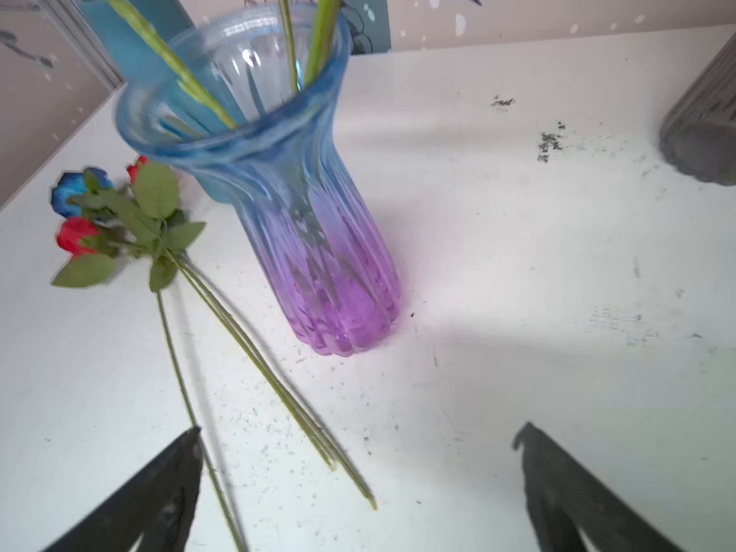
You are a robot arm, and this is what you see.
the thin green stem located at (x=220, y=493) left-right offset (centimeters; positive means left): 11.0
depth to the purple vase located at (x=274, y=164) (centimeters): 12.5
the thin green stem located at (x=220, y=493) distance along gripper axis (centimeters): 8.7
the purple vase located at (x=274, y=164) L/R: left
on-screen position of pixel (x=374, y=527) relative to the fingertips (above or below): below
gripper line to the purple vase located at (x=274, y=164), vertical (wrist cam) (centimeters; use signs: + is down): -6.4
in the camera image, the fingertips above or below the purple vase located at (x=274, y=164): below
